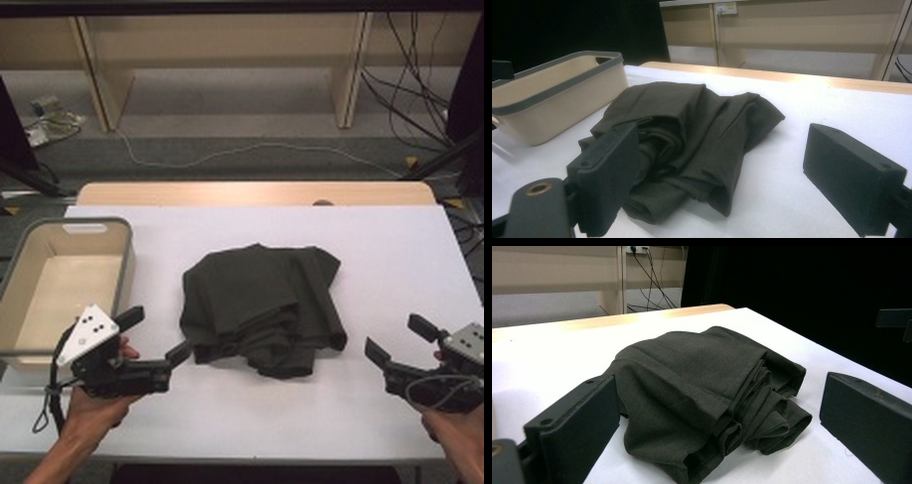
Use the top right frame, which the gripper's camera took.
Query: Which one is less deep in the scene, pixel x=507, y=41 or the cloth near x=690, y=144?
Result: cloth near x=690, y=144
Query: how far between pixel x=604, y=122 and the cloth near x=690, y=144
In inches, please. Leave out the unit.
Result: 5.0
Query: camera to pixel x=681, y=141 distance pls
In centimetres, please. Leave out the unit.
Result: 25.8
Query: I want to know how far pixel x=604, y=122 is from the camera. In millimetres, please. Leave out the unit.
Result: 300
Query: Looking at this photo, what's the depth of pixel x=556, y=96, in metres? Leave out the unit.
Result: 0.389
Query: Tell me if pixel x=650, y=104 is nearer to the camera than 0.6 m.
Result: Yes.
